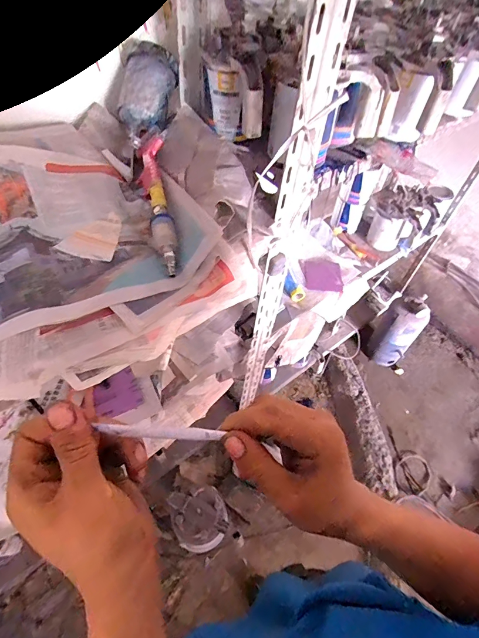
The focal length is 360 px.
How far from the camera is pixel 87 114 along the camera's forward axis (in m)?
0.69

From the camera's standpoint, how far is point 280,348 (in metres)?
1.17

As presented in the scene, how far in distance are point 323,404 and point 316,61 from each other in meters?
1.37

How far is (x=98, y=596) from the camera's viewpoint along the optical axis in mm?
205

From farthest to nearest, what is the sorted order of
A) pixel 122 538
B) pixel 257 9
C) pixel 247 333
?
pixel 247 333 > pixel 257 9 > pixel 122 538

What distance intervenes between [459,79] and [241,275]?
643 mm

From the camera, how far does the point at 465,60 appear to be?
72.3 centimetres

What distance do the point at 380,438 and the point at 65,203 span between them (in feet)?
4.63

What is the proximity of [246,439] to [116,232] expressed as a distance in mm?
399

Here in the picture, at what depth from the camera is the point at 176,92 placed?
69.6cm

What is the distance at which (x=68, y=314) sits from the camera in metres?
0.45

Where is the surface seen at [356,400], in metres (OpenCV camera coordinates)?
(0.506, 0.351, 1.557)

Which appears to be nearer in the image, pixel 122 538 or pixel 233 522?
pixel 122 538

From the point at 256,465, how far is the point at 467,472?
62.47 inches

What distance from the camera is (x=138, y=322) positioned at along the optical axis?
475 millimetres

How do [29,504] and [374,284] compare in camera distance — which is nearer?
[29,504]

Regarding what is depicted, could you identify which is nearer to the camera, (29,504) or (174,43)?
(29,504)

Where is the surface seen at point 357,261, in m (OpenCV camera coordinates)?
(0.418, -0.202, 1.275)

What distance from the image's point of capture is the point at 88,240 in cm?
51.6

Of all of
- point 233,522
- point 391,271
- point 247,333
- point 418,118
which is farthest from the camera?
point 391,271

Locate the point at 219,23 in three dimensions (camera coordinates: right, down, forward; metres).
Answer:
(-0.033, -0.486, 0.593)

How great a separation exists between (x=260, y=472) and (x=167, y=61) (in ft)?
2.33

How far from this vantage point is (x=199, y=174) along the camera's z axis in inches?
22.74
